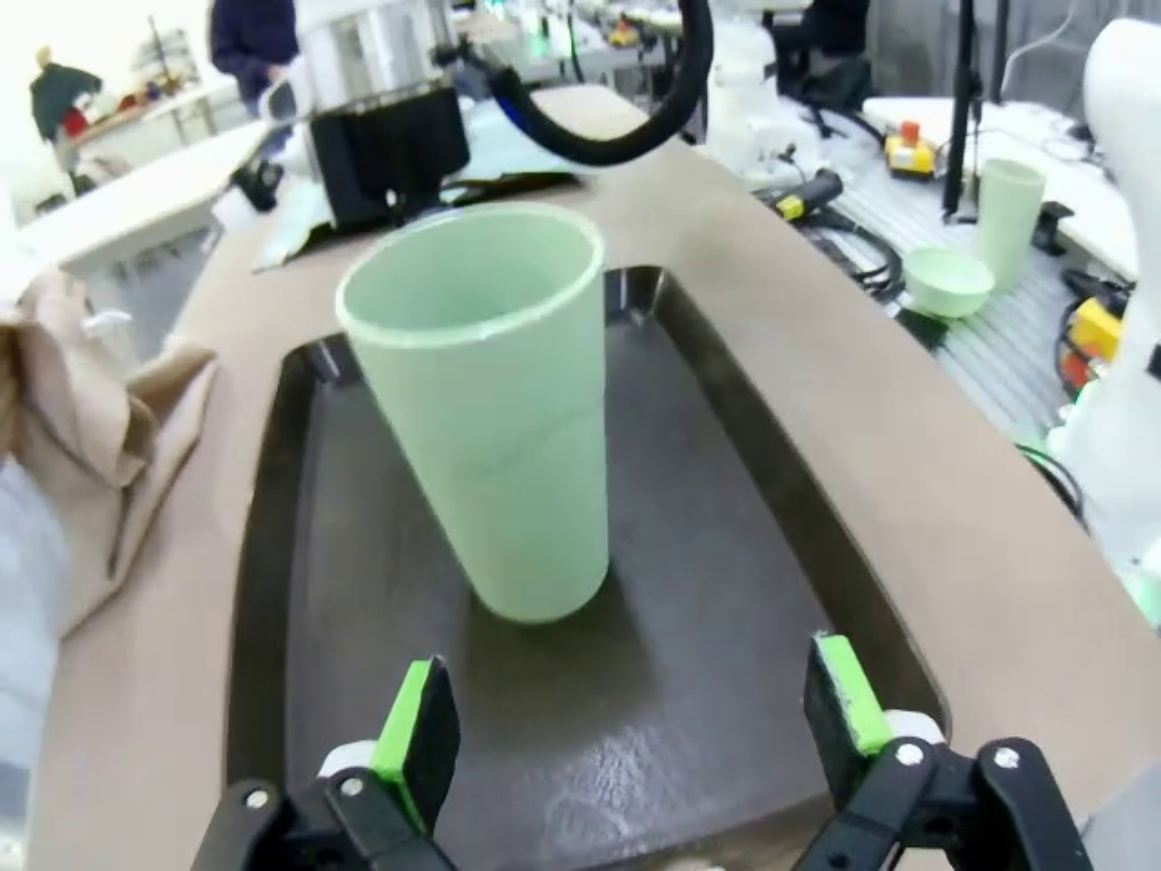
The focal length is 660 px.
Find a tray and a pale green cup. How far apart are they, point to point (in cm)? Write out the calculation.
Tray: at (635, 730), depth ~ 25.1 cm
Pale green cup: at (448, 289), depth ~ 25.5 cm
Offset in the image plane ~ 19.3 cm
Depth offset = 25.5 - 25.1 = 0.4 cm
Distance = sqrt(offset in the image plane**2 + depth offset**2) = sqrt(19.3**2 + 0.4**2) = 19.3 cm
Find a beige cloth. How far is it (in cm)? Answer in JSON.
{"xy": [102, 440], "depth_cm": 33.5}
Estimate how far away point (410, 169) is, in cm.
33.3
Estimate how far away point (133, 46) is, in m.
3.374
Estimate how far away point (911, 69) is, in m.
3.194
